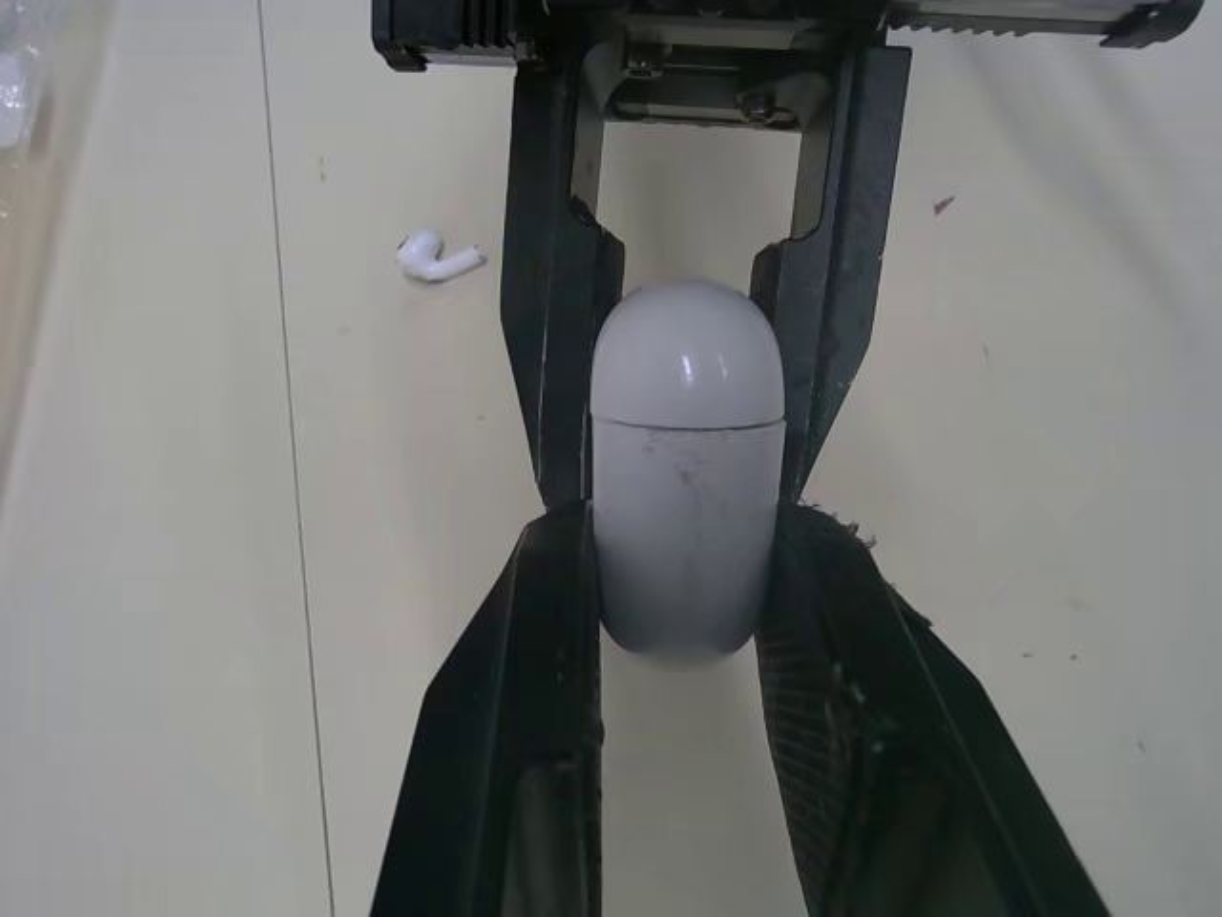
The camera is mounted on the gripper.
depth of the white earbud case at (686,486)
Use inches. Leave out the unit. 3
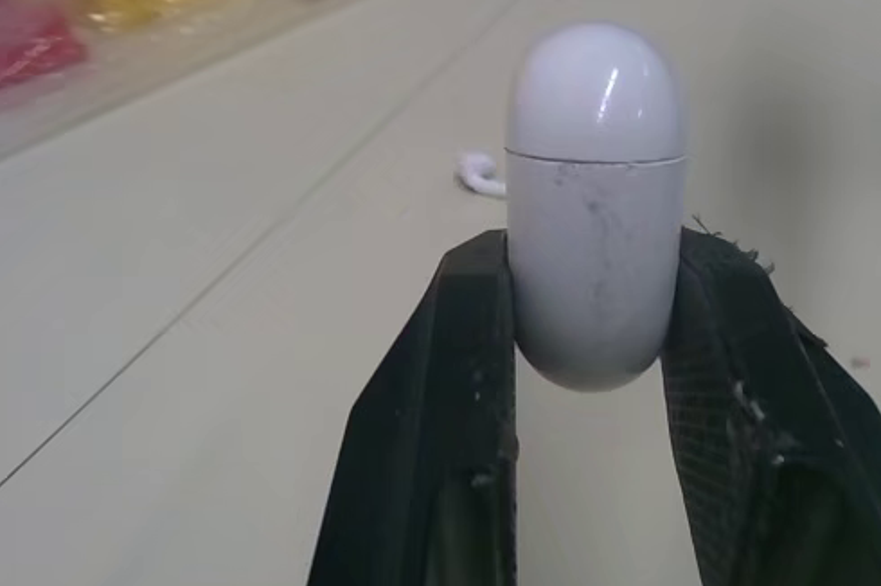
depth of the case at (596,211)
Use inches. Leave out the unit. 3
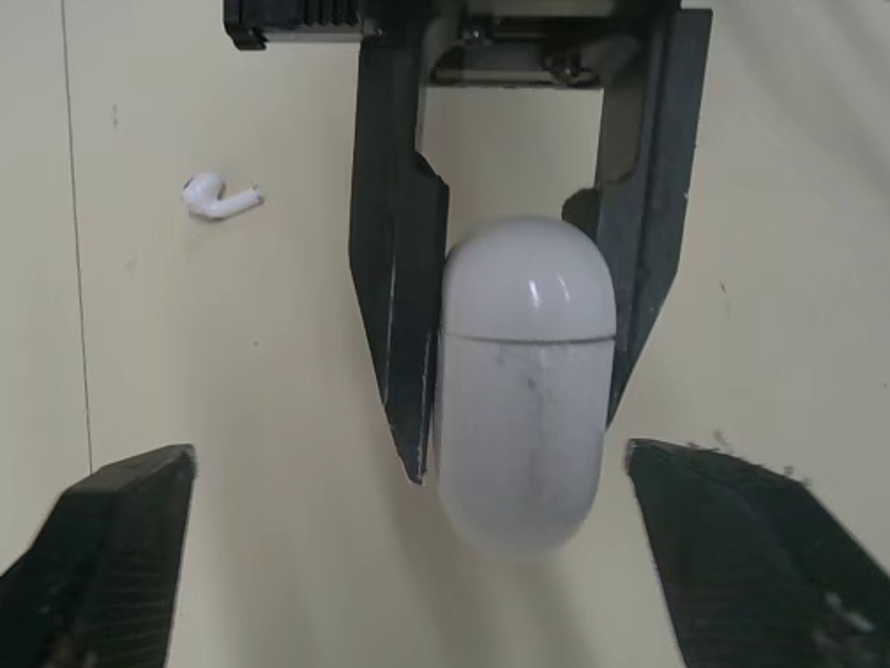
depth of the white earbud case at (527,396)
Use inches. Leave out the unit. 3
